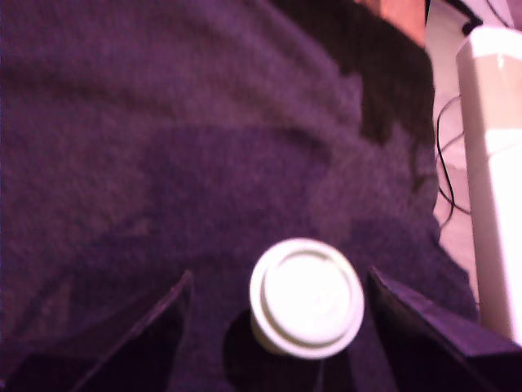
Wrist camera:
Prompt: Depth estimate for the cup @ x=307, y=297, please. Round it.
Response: 11 cm

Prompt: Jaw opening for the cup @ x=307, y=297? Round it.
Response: 4 cm

